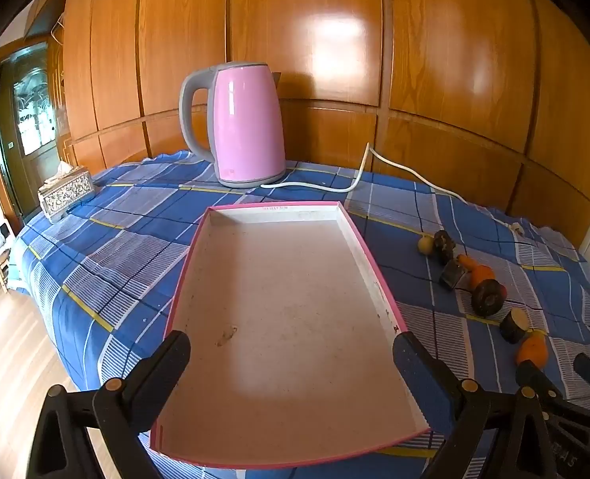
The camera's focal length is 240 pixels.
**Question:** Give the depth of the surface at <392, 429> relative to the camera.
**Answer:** 0.125 metres

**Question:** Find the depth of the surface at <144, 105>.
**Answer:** 0.634 metres

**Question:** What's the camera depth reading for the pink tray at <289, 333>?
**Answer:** 0.198 metres

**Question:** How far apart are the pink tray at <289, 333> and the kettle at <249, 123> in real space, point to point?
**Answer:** 0.356 metres

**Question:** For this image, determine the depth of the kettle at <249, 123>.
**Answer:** 0.393 metres

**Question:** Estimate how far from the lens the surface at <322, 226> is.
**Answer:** 0.335 metres

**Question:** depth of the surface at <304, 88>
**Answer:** 0.494 metres

